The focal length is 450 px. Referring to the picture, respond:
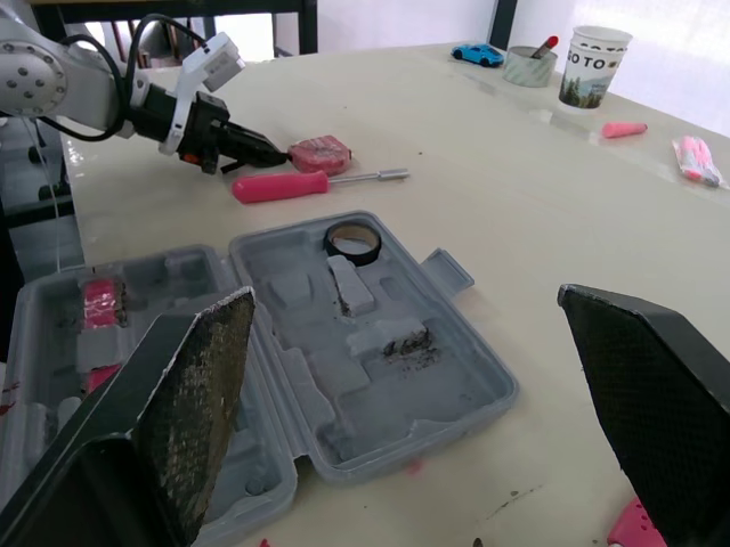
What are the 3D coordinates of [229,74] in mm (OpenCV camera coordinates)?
(-118, -176, 392)

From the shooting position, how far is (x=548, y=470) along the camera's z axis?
22.0 cm

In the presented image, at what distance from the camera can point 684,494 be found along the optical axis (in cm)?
6.4

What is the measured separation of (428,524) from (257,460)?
84mm

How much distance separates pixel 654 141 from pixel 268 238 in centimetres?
52.0

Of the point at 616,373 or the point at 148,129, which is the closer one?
the point at 616,373

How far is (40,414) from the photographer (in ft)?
0.717

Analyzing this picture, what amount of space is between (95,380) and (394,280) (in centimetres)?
18.4

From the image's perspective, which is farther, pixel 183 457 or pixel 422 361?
pixel 422 361

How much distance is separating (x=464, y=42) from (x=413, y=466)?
862mm

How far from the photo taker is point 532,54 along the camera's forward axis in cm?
66.6

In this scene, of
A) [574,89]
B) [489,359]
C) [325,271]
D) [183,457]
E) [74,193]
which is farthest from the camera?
[574,89]

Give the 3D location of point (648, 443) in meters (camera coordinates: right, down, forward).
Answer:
(0.046, 0.028, 0.071)

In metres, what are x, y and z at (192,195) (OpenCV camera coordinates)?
(-0.153, -0.070, 0.398)

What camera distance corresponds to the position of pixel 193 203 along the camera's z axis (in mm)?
388

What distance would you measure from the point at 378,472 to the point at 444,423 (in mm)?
40

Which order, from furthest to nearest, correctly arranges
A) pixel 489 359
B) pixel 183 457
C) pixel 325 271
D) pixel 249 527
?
pixel 325 271 > pixel 489 359 > pixel 249 527 > pixel 183 457

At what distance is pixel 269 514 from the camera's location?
0.602ft

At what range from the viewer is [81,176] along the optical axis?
1.372ft

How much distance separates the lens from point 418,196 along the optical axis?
418 mm

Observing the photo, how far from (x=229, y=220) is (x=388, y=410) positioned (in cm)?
21.9

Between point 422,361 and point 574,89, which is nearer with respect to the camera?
point 422,361

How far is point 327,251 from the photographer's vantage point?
0.329m
